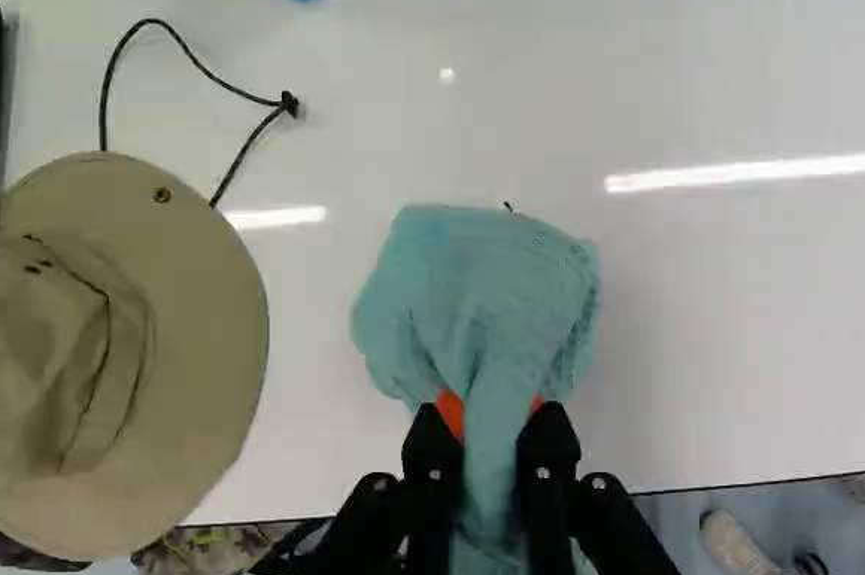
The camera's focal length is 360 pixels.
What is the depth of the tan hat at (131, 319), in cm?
28.2
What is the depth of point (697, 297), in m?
0.259
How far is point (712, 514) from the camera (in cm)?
94.8
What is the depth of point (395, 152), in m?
0.280
